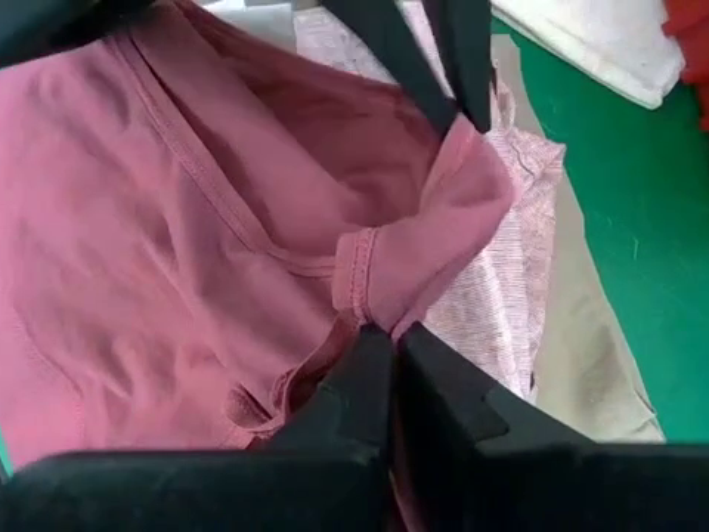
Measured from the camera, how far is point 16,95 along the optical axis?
178mm

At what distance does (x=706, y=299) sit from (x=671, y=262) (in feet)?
0.12

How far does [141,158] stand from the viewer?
16.6 centimetres

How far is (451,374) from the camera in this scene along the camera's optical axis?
7.6cm

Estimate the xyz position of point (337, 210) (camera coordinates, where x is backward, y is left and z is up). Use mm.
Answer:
(-152, 6, 18)

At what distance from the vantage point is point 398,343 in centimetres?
9.4

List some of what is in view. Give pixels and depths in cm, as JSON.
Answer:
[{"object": "maroon garment", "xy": [359, 288], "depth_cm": 10.7}]

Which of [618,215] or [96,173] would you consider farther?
[618,215]

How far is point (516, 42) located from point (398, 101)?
188 millimetres

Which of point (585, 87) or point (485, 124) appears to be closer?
point (485, 124)

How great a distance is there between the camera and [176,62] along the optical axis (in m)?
0.16

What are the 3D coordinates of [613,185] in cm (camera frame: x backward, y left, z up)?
(-32.3, -17.3, 5.4)

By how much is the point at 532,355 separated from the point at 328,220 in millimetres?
114

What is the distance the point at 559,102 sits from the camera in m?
0.31

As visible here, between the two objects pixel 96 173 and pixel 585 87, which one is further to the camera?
pixel 585 87

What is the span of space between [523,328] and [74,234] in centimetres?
18.2

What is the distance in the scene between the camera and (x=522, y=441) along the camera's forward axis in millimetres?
57

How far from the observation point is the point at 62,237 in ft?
0.59
